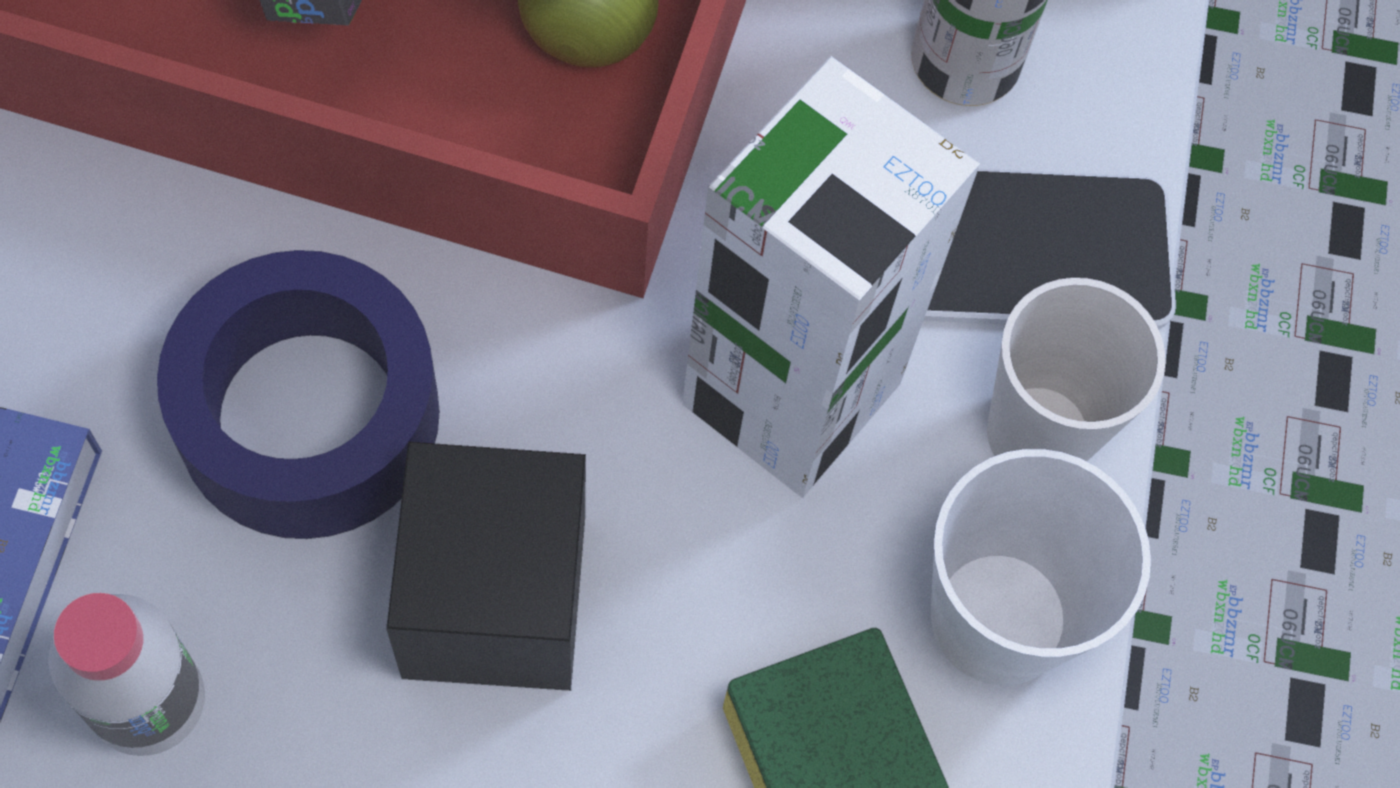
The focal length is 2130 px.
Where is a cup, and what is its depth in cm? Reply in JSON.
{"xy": [1073, 369], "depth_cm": 92.3}
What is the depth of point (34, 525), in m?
0.872
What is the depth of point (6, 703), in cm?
86.9
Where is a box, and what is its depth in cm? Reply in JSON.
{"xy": [819, 272], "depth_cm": 73.8}
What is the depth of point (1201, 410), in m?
1.950
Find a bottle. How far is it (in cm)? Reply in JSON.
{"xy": [126, 673], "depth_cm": 79.2}
